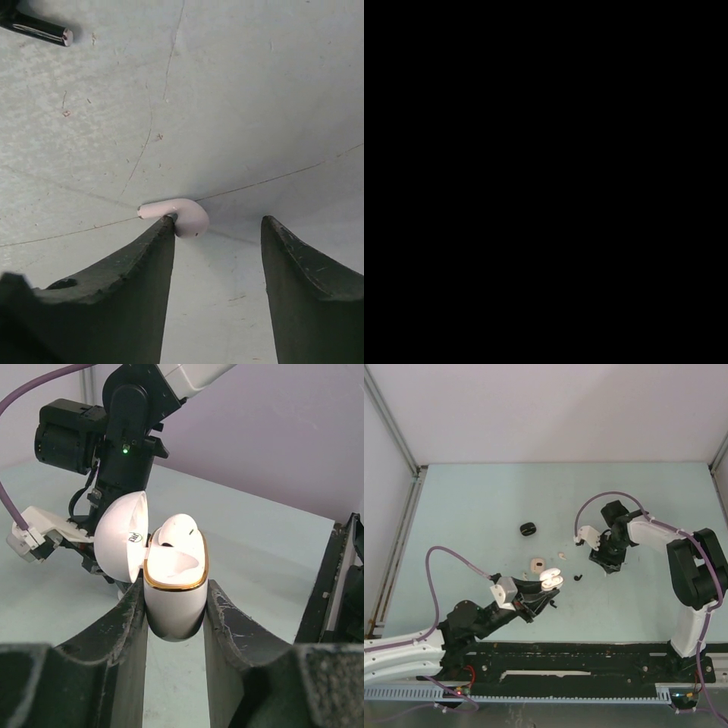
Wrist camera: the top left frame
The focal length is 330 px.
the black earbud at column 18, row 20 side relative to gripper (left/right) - Left.
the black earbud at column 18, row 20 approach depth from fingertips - 26 mm.
